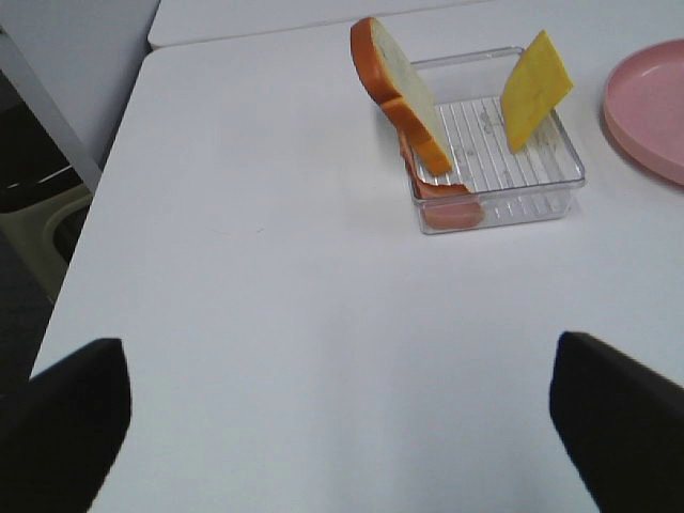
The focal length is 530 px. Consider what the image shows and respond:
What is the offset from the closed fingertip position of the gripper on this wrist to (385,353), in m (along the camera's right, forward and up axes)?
(0.033, 0.262, -0.056)

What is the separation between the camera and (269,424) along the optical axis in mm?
361

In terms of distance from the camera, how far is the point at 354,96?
1.915ft

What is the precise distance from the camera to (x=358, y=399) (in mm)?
364

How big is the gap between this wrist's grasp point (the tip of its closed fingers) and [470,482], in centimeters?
24.7

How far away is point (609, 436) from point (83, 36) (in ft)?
2.06

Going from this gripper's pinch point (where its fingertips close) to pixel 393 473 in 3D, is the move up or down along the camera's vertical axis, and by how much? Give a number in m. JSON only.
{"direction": "down", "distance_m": 0.118}

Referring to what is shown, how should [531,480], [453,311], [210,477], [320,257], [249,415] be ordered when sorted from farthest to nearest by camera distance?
1. [320,257]
2. [453,311]
3. [249,415]
4. [210,477]
5. [531,480]

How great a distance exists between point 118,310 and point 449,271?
0.27 m

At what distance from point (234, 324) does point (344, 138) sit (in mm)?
228

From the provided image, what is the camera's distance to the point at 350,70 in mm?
616

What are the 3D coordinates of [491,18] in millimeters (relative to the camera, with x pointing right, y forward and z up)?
(184, 649, 262)

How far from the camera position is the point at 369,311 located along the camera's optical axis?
1.336 ft

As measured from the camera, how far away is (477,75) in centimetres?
53.4

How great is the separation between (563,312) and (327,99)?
33.6 cm

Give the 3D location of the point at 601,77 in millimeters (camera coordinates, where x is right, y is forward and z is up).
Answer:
(270, 550, 161)

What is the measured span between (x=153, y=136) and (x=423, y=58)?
31.8cm

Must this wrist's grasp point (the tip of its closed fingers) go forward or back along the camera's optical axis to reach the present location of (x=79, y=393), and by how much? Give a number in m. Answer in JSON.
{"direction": "back", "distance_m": 0.022}

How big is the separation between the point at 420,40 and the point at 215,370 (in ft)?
1.50

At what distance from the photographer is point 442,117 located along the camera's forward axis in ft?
1.78

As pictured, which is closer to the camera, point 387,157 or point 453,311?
point 453,311

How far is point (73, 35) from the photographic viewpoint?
1.823 ft

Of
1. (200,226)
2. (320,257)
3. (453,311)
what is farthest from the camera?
(200,226)

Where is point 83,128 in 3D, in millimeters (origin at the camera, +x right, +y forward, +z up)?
(-272, 565, 111)

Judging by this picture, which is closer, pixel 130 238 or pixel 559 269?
pixel 559 269

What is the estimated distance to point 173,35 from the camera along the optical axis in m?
0.71

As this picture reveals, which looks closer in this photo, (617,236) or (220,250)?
(617,236)
